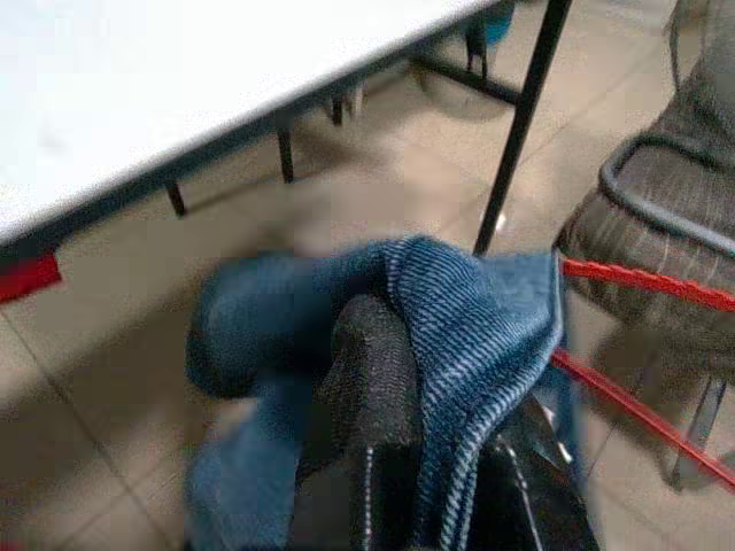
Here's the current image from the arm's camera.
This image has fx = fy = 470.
Which is nearest the camera out of the surface at x=287, y=103 and the surface at x=469, y=378? Answer: The surface at x=469, y=378 is in front.
Which is nearest the camera out of the surface at x=442, y=246 and the surface at x=105, y=181? Answer: The surface at x=442, y=246 is in front.
How long would a straight line from the surface at x=287, y=103 to the surface at x=442, y=246 be? Answer: Best guess: 15.1 cm.
how far is it the surface at x=105, y=181 to the surface at x=470, y=489 Answer: Roughly 16.8 cm in a straight line.
So how far away from us is the surface at x=450, y=320 in this picture? Answer: I'd estimate 7.1 cm.
